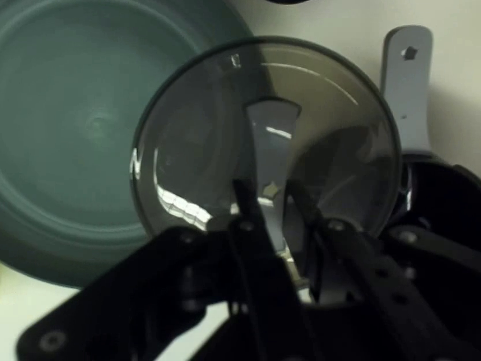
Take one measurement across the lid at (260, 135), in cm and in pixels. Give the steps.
Physical size: about 10.8 cm
Opposite edges: (136, 135), (398, 136)
Size in the image = sqrt((398 - 136)^2 + (136 - 135)^2) = 262 px
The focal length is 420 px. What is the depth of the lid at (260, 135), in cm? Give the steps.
Depth = focal length * physical size / size in the image = 420 * 10.8 / 262 = 17.3 cm
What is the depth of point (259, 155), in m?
0.165
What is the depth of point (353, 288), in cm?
9.7
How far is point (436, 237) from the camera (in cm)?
12.0
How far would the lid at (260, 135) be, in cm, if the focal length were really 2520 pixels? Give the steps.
Depth = focal length * physical size / size in the image = 2520 * 10.8 / 262 = 103.9 cm
